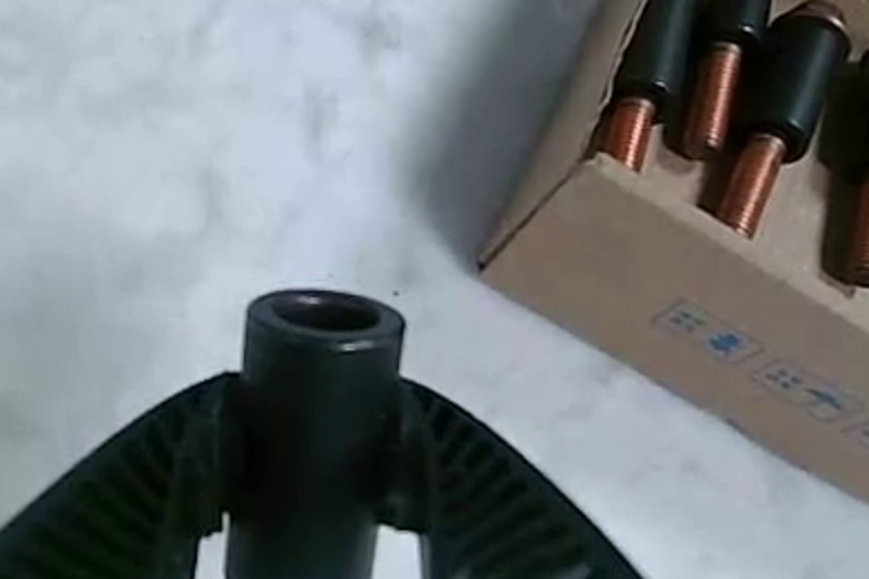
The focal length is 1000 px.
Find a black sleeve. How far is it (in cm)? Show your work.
Pixel: (313, 471)
Edges: (225, 453), (424, 453)
Span in pixels = 424 - 225 = 199 px
Physical span ~ 2.4 cm
Depth = focal length * physical span / span in pixels = 1000 * 2.4 / 199 = 12.1 cm
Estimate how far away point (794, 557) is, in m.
0.207
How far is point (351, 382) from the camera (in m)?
0.118
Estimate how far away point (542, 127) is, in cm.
24.3
